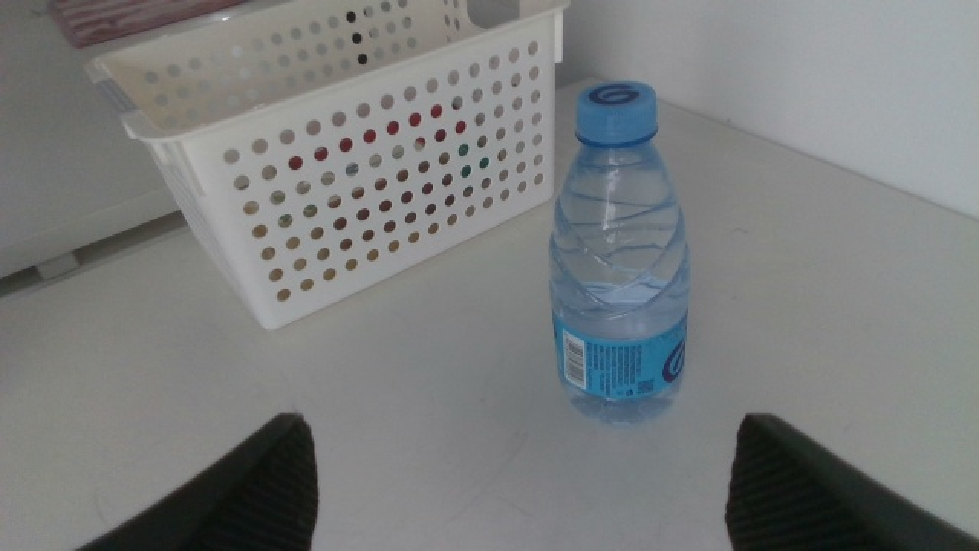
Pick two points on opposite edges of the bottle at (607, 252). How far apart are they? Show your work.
Real size ≈ 5.7 cm
Endpoints: (551, 254), (687, 250)
Size in the image = √((687 - 551)² + (254 - 250)²) = 136 px
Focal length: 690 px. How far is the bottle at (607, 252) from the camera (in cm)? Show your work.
Distance from the camera = focal length · real size / size in the image = 690 · 5.7 / 136 = 28.9 cm
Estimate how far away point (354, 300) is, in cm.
45.2
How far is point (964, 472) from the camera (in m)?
0.30
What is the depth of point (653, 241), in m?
0.28
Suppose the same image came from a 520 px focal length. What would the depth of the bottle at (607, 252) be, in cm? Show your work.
Distance from the camera = focal length · real size / size in the image = 520 · 5.7 / 136 = 21.8 cm
